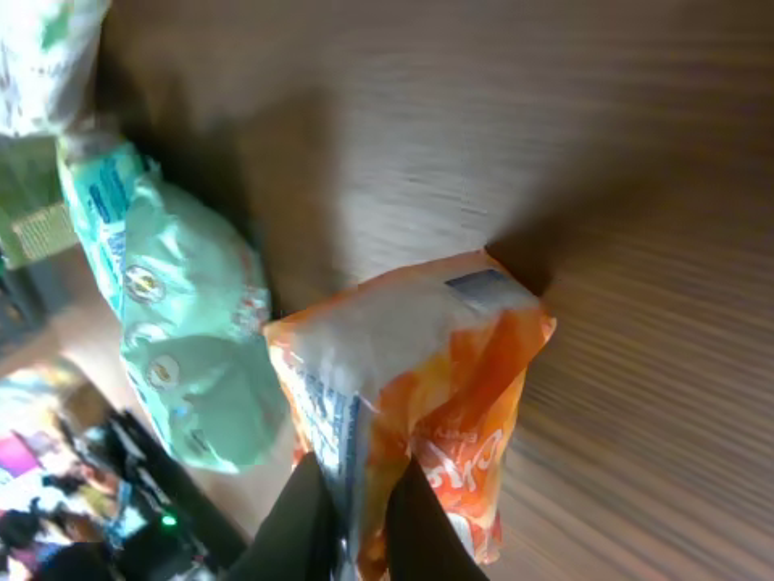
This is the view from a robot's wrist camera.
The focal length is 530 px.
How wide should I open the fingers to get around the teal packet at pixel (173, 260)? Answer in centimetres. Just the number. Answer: 4.9
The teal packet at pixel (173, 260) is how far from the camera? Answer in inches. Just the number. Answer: 6.3
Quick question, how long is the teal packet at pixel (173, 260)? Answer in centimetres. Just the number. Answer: 12.5
